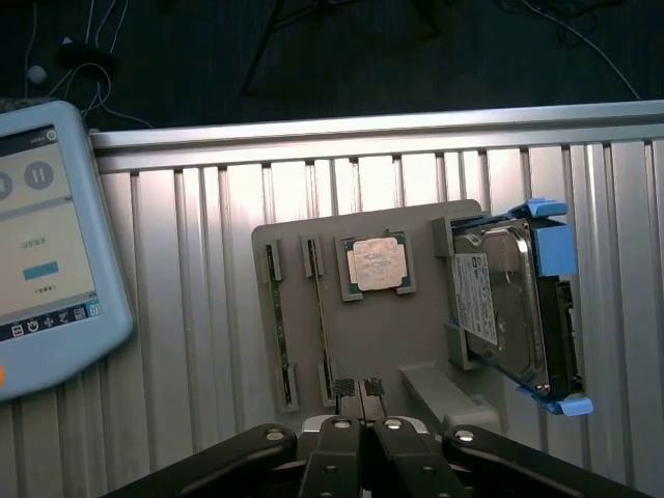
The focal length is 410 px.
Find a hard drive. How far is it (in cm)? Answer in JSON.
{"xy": [513, 306], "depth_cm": 24.1}
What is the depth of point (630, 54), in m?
1.256
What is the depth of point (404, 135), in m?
0.378
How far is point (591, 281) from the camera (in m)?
0.378
